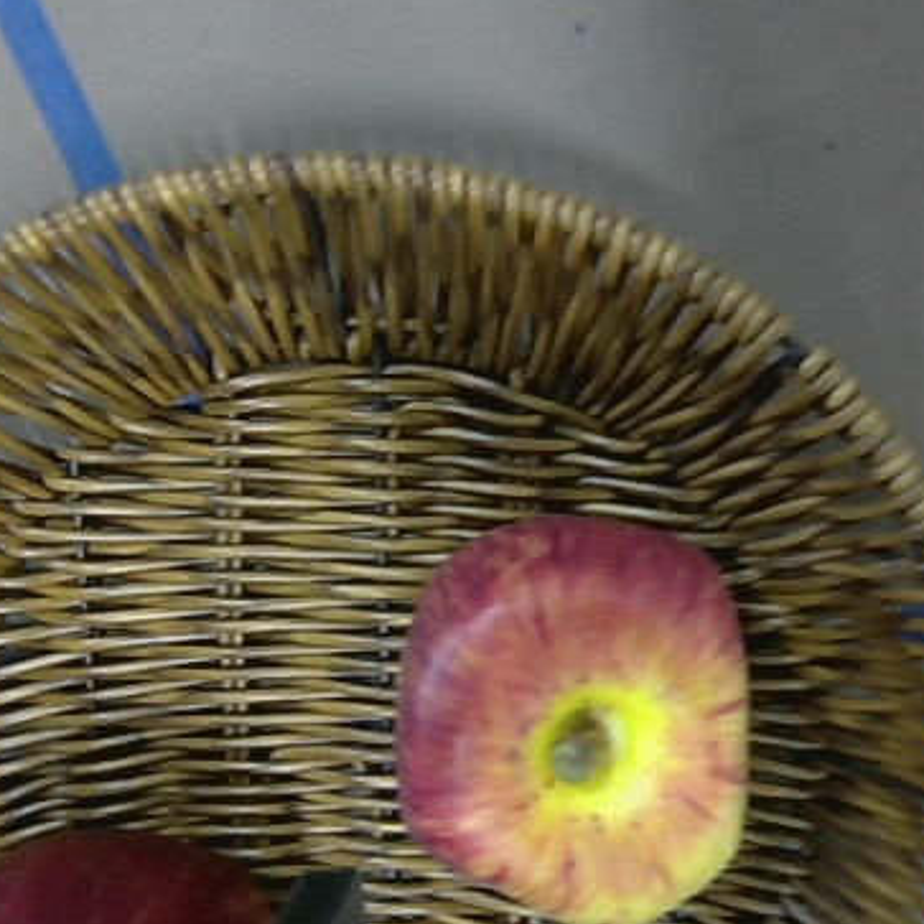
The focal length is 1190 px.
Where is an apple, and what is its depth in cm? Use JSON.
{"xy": [576, 663], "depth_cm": 20.2}
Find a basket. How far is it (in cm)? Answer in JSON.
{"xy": [128, 492], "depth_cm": 25.5}
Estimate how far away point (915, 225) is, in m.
0.250
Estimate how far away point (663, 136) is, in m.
0.247
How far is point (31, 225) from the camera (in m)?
0.208
